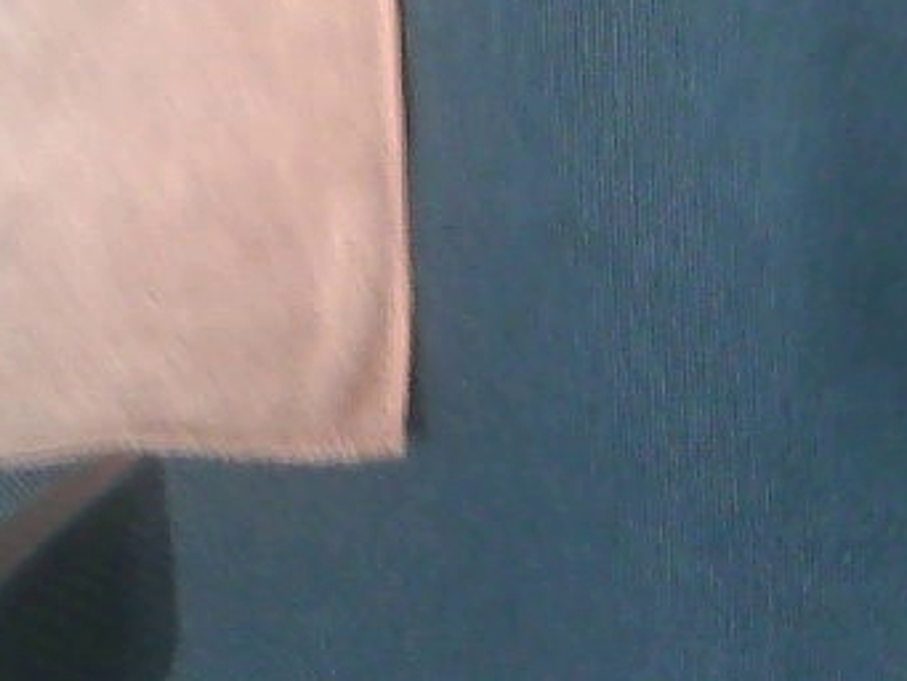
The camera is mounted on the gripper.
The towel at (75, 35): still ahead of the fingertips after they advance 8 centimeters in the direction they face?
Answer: Yes
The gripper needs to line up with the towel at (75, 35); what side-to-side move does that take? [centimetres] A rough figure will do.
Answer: Left by 12 centimeters
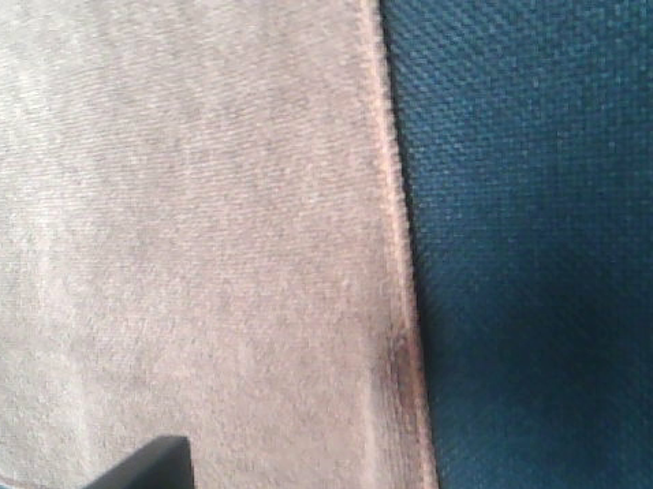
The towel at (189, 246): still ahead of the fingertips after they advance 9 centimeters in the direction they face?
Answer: No
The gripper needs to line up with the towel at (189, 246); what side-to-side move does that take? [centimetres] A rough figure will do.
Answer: Left by 6 centimeters
